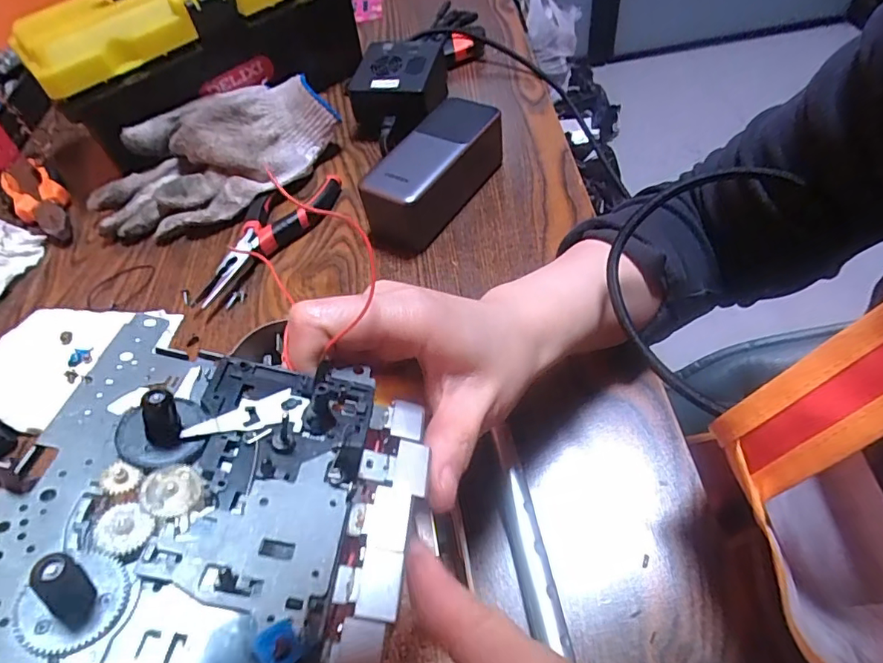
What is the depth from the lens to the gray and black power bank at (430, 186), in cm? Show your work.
Edges: (498, 109), (371, 236)
Physical size across the view ≈ 14.2 cm
Size in pixels = √((498 - 371)² + (236 - 109)²) = 180 px
Focal length ≈ 530 px
Depth = focal length · physical size / size in pixels = 530 · 14.2 / 180 = 41.8 cm
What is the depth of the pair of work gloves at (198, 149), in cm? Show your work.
Edges: (90, 209), (334, 110)
Physical size across the view ≈ 23.0 cm
Size in pixels = √((334 - 90)² + (209 - 110)²) = 263 px
Depth = focal length · physical size / size in pixels = 530 · 23.0 / 263 = 46.3 cm
